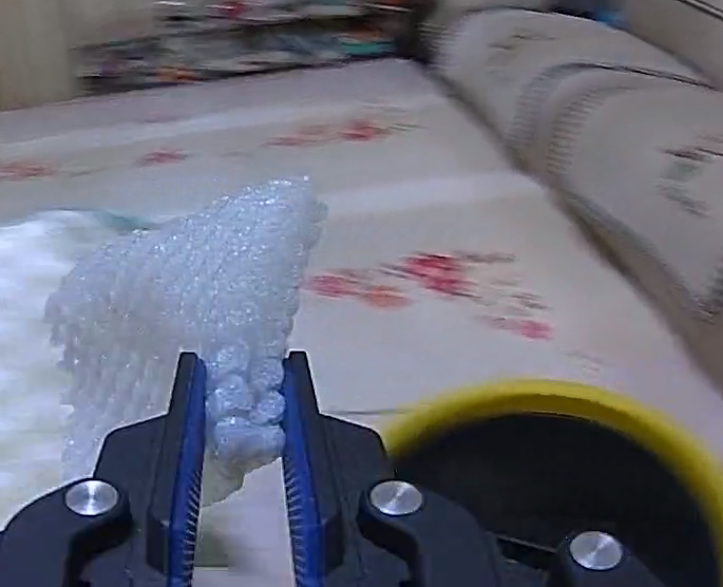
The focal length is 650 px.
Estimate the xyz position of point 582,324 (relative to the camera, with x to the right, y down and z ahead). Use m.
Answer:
(0.406, 0.064, 1.143)

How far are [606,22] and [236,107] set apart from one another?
1.264 m

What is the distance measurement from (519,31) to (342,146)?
23.57 inches

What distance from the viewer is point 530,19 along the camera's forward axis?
1.712m

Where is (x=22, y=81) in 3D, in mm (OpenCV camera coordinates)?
(-1472, -919, 2457)

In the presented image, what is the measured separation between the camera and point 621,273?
1258 mm

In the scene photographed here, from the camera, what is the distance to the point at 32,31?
2.363 m

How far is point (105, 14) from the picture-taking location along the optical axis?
2.445 meters

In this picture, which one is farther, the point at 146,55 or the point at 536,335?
the point at 146,55

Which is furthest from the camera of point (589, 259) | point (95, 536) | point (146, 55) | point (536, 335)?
point (146, 55)

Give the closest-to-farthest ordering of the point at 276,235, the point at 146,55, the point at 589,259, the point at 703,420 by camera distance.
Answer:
the point at 276,235 < the point at 703,420 < the point at 589,259 < the point at 146,55

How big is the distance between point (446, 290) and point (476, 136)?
0.728 metres

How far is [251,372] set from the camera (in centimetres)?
12.5

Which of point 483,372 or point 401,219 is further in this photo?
point 401,219

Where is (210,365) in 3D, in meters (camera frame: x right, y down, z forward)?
(-0.029, 0.014, 0.124)

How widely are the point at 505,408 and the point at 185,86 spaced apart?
218.8 cm

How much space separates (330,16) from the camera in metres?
2.352

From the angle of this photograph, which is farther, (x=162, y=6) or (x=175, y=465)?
(x=162, y=6)

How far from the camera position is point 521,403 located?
36.9 centimetres

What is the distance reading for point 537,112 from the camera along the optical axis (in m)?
1.465

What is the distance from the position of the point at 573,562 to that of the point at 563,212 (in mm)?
1466

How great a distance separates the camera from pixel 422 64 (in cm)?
226.9

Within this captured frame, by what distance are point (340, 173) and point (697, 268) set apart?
37.42 inches
